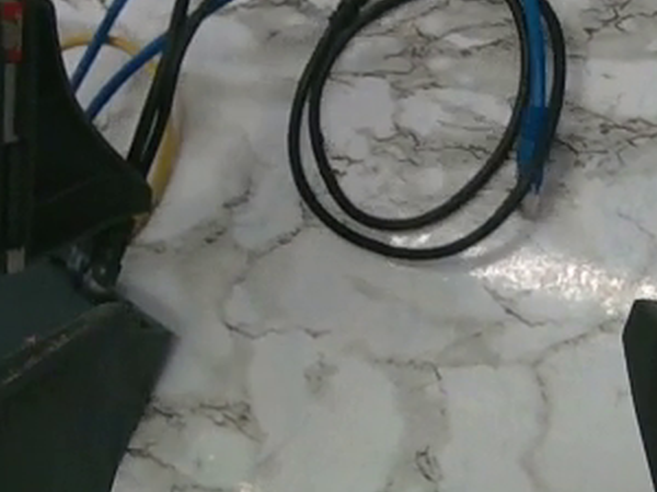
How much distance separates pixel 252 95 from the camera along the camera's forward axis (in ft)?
1.374

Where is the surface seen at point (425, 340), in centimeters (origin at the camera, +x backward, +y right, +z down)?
(-34.9, 4.0, 3.8)

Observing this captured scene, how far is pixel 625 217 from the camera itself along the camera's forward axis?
319 millimetres

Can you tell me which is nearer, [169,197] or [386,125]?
[386,125]

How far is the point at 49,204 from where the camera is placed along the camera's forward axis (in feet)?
1.120

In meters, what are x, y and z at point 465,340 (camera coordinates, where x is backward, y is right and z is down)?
(-0.341, 0.055, 0.037)

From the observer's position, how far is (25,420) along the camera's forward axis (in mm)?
110

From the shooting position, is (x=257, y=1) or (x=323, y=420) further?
(x=257, y=1)

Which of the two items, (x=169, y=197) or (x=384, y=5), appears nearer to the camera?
(x=384, y=5)

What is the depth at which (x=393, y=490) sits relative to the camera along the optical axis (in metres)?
0.342

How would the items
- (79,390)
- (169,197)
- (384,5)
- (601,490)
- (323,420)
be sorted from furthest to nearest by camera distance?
(169,197), (384,5), (323,420), (601,490), (79,390)

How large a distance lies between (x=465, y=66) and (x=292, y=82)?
3.44 inches

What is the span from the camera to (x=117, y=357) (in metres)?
0.141

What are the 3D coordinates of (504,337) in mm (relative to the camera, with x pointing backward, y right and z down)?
(-333, 69, 36)

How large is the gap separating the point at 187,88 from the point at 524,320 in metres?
0.213

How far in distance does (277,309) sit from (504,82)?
0.461 feet

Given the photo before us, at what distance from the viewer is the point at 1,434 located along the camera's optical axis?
104mm

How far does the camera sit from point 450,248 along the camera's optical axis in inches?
13.72

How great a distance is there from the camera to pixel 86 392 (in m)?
0.129

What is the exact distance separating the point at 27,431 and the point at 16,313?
33.3 centimetres

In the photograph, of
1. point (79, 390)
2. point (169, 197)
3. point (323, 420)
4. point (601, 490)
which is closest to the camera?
point (79, 390)

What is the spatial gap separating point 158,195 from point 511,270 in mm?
186

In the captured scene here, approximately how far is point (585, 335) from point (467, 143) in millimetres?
95
